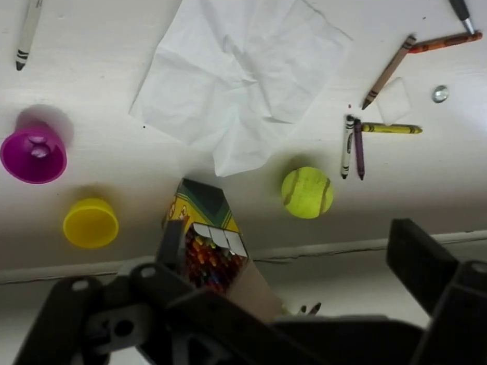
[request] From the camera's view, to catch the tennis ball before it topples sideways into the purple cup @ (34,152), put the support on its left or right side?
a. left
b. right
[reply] a
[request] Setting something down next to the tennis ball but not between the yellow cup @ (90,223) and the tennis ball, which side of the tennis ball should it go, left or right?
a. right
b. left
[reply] a
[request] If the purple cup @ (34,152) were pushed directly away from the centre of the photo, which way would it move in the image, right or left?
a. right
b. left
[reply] b
